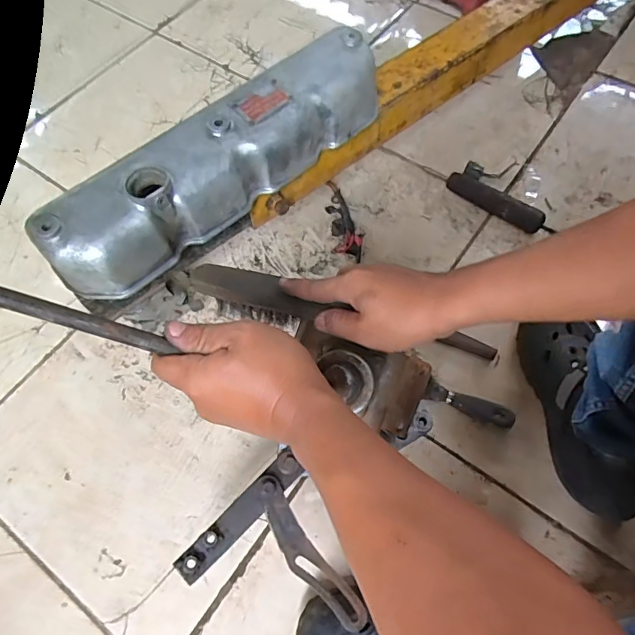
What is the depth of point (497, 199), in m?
0.793
